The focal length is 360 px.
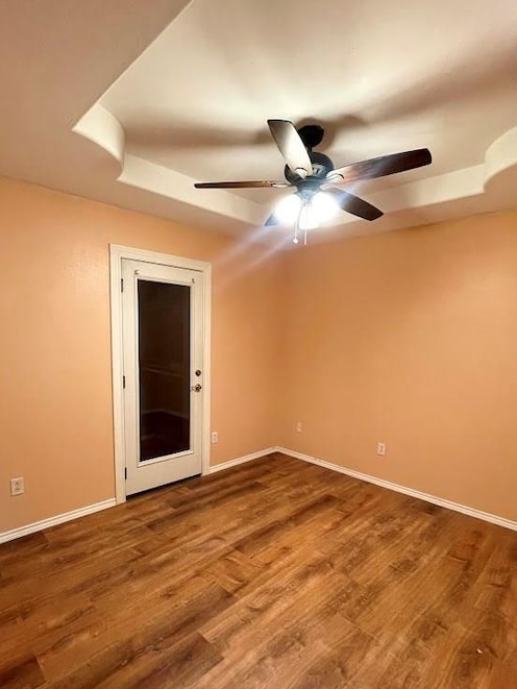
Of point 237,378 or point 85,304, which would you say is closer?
point 85,304

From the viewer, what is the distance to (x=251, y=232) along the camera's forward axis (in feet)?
11.9

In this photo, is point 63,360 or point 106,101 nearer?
point 106,101

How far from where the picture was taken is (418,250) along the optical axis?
323 cm

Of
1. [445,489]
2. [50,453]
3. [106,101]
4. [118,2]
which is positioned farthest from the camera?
[445,489]

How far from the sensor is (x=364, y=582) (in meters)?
2.02

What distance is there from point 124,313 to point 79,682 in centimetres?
228

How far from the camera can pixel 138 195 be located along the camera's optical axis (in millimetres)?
2667

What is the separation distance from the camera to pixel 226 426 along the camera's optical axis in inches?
148

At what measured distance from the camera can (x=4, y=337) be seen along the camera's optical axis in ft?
7.76

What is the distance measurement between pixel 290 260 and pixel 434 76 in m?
2.51

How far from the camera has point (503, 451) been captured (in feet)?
8.94

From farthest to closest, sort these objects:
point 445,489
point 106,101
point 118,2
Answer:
point 445,489 → point 106,101 → point 118,2

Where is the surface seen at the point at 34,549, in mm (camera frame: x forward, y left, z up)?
(2265, 1473, -1363)

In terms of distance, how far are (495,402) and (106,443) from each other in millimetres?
3088

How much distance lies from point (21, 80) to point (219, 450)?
309 centimetres

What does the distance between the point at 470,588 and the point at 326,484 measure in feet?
5.02

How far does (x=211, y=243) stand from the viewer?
3509 millimetres

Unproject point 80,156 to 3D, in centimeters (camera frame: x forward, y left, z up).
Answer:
(211, 98, 102)

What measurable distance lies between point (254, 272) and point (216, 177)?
1.19 meters

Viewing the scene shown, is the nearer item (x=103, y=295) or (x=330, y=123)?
(x=330, y=123)

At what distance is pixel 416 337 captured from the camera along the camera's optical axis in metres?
3.23

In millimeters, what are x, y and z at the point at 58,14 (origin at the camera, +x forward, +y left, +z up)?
(1267, 635, 1039)
